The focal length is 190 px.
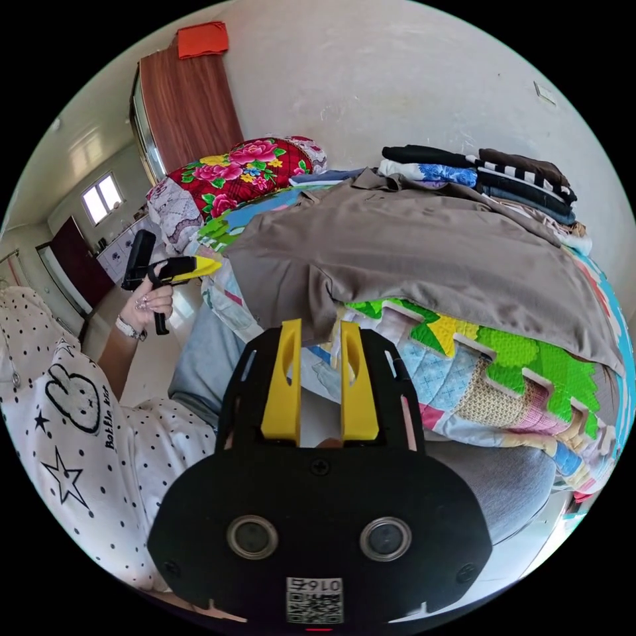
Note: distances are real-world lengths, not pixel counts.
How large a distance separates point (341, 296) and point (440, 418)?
23.0cm

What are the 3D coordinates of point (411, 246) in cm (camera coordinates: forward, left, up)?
(31.3, -17.6, 14.8)

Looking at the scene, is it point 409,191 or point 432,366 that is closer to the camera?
point 432,366

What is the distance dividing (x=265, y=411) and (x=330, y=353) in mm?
253

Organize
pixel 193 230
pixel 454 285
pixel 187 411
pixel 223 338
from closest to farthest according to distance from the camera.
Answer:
pixel 454 285 < pixel 187 411 < pixel 223 338 < pixel 193 230

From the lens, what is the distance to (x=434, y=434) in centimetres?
23.0

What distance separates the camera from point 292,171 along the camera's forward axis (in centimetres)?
96.9

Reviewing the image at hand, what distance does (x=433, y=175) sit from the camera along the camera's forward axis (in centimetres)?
56.7

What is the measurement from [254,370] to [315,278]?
0.235m

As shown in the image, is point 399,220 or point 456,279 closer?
point 456,279

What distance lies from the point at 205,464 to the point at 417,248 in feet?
1.284

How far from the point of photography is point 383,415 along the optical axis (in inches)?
2.51

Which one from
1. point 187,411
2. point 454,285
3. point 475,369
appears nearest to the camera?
point 475,369

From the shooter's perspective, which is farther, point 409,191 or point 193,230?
point 193,230

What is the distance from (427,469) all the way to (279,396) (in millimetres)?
60

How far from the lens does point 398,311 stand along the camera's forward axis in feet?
0.820

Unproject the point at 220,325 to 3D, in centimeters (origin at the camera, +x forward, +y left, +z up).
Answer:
(55.3, 31.7, -0.4)

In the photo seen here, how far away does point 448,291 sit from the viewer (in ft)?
0.684

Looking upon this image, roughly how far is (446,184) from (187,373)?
3.649ft

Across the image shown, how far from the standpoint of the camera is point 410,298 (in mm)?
227

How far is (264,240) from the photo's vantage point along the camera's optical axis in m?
0.435

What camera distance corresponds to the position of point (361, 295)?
25.2 centimetres

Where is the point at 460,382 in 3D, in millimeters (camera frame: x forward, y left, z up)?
(191, -181, -74)
